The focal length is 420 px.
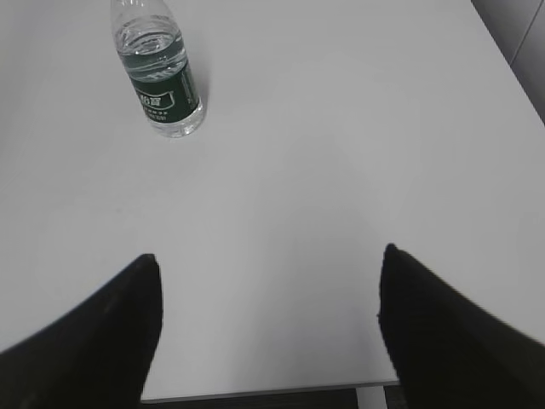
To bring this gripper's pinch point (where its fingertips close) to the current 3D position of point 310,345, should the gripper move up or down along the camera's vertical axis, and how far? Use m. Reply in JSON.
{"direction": "down", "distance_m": 0.091}

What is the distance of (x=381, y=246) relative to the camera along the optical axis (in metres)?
0.35

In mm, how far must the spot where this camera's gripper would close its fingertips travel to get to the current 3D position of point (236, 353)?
217

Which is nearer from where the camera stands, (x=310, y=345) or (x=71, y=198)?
(x=310, y=345)

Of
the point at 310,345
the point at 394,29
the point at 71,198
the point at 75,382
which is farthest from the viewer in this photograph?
the point at 394,29

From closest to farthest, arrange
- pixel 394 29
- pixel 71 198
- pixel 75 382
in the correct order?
pixel 75 382 → pixel 71 198 → pixel 394 29

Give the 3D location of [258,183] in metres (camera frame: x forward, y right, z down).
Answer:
(0.402, -0.015, -0.005)

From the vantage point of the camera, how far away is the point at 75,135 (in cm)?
45.2

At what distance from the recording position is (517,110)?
1.439 ft

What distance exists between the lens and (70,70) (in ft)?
1.69

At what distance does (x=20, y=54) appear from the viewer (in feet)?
1.77

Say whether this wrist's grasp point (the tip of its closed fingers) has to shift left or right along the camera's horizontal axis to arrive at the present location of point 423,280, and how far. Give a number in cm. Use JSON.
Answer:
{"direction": "right", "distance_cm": 3.6}

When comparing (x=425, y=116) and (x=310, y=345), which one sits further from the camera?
(x=425, y=116)

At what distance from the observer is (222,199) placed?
0.39 m

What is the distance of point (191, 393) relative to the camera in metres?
0.30

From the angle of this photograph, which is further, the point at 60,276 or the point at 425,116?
the point at 425,116

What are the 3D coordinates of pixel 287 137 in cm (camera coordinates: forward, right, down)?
(43.5, 1.4, -5.4)

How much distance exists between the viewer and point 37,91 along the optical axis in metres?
0.50

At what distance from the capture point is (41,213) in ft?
1.30

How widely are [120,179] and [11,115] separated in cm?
17.3

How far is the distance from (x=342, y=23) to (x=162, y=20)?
269mm

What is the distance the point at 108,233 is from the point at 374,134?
275mm

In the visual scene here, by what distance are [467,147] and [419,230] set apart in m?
0.11

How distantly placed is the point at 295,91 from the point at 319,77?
37mm

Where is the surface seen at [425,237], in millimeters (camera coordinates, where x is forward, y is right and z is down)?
(359, 129, 41)

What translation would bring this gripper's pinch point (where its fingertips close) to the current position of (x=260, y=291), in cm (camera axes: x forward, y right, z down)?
(21.8, -1.0, 5.8)

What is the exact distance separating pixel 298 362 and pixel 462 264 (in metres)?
0.15
